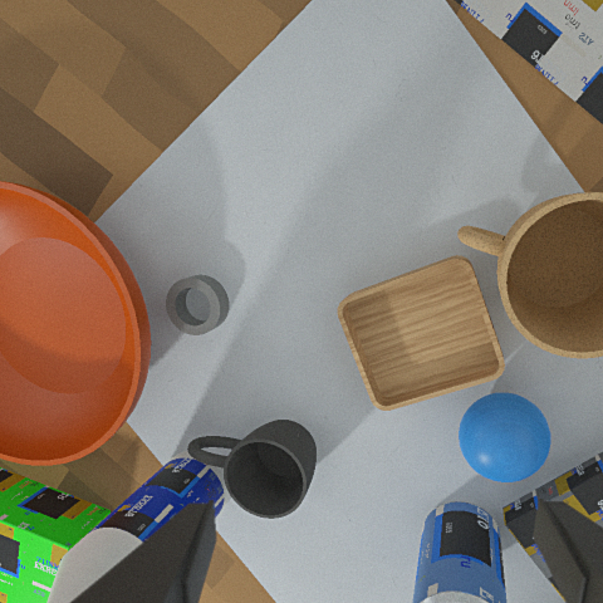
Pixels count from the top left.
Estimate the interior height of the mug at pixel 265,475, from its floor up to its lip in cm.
5.4

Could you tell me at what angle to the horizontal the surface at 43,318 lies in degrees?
0

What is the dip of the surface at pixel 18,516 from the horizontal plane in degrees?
90

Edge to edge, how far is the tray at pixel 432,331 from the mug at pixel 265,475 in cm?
6.7

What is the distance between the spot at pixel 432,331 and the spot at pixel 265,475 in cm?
19.8

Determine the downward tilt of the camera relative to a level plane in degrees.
70

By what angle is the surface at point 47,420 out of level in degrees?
38

